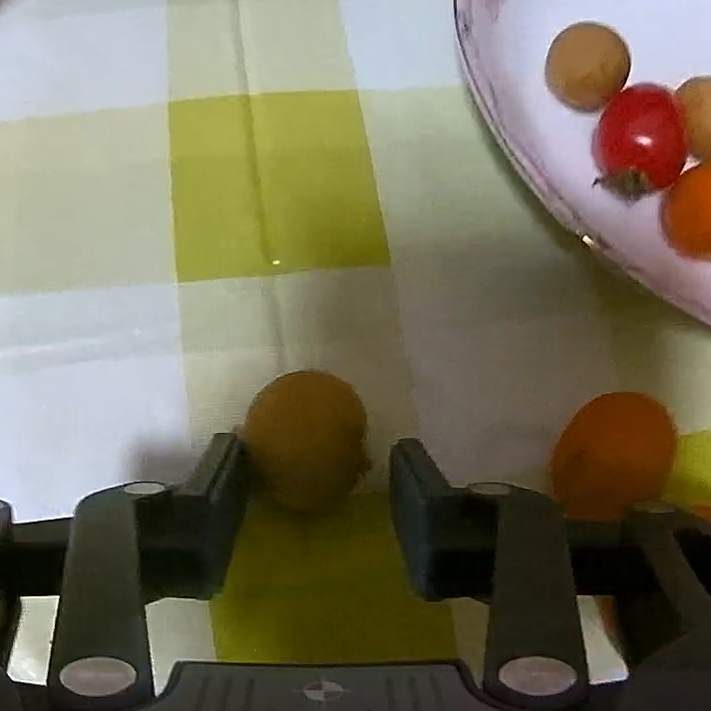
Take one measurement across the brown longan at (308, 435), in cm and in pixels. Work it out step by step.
Actual size ≈ 2.9 cm
Edge pixels: (285, 375), (334, 502)
Apparent size = √((334 − 285)² + (502 − 375)²) = 136 px
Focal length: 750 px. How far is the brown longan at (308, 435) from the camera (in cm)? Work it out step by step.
Distance = focal length × actual size / apparent size = 750 × 2.9 / 136 = 16.0 cm
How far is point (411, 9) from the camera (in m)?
0.226
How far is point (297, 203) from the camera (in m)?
0.197
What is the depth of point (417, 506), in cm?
11.4
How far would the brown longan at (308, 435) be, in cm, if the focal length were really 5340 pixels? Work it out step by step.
Distance = focal length × actual size / apparent size = 5340 × 2.9 / 136 = 113.9 cm
